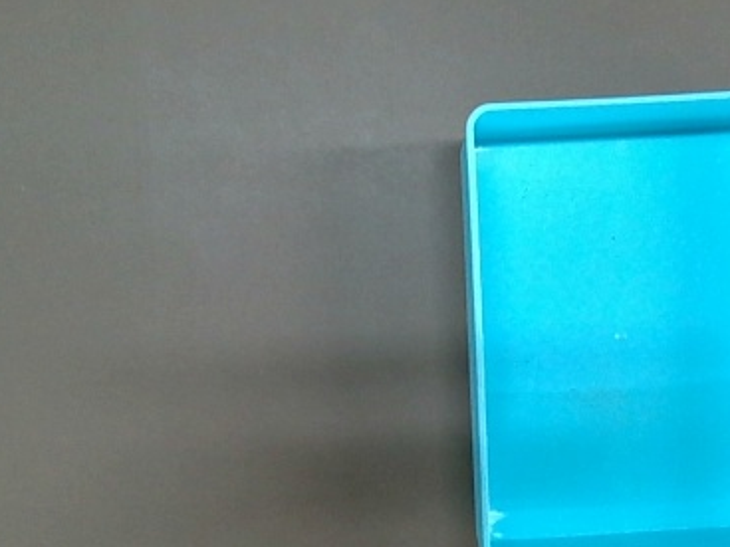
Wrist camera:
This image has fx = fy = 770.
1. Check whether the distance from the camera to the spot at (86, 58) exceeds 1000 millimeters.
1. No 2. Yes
1. No
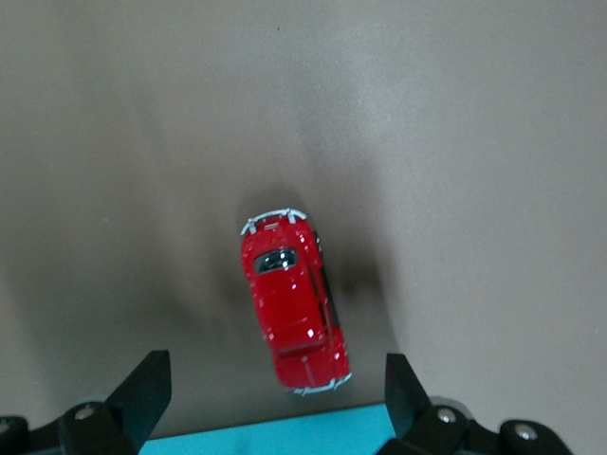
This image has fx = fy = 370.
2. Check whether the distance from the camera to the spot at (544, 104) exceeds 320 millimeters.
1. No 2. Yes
1. No
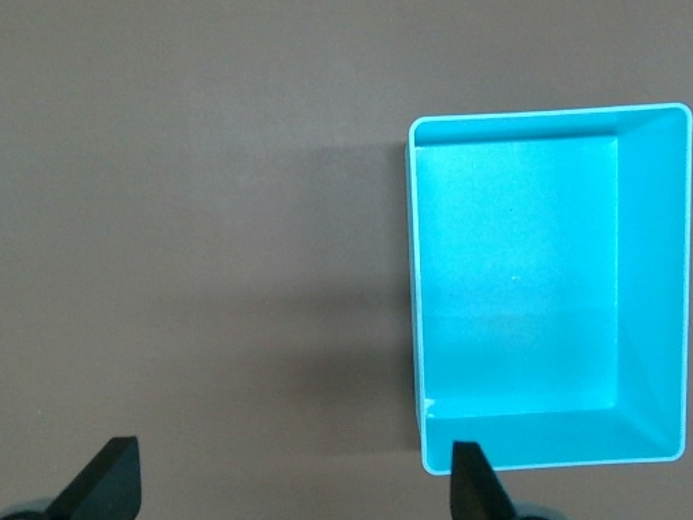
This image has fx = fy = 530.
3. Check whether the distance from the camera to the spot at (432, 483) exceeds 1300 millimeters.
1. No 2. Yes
1. No
